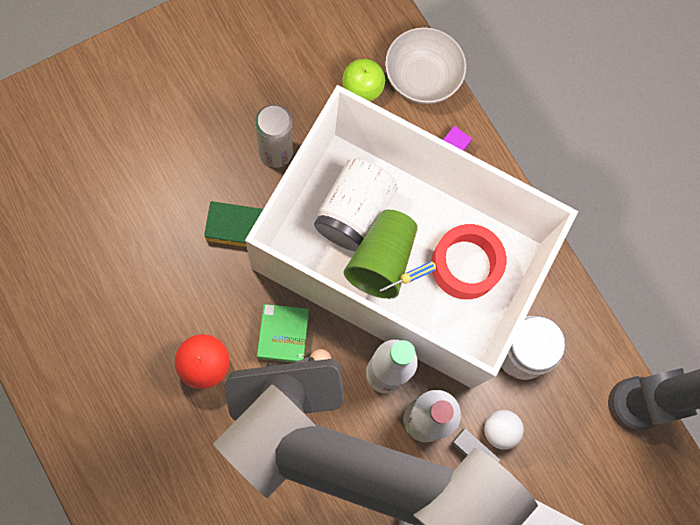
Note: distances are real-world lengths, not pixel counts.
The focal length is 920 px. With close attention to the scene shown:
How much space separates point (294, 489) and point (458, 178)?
515 mm

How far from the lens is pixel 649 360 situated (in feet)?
7.265

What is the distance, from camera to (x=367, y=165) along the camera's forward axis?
135.8 centimetres

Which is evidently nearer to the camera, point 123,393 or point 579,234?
point 123,393

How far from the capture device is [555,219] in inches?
51.97

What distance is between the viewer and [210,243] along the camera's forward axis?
1.410 m

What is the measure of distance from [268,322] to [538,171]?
1.167 meters

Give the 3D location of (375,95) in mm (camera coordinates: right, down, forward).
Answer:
(40, -261, 1442)

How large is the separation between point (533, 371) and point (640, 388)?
0.156m

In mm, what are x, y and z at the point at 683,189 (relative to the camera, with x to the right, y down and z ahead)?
(842, -184, 2322)

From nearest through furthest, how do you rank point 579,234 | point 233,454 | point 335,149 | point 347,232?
1. point 233,454
2. point 347,232
3. point 335,149
4. point 579,234

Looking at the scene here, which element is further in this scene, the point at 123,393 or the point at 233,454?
the point at 123,393

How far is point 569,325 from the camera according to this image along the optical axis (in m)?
1.412

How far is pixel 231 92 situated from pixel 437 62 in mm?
338

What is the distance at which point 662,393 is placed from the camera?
1192 mm

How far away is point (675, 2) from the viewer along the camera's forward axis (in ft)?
8.018

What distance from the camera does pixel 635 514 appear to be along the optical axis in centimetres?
135.2

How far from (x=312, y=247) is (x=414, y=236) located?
0.553 ft

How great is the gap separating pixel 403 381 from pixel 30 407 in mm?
550

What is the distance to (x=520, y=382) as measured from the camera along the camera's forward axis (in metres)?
1.387

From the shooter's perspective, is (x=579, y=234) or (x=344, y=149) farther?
(x=579, y=234)

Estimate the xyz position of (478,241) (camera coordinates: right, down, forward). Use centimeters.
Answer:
(19.6, -3.3, 141.0)

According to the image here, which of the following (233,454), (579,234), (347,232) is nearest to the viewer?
(233,454)
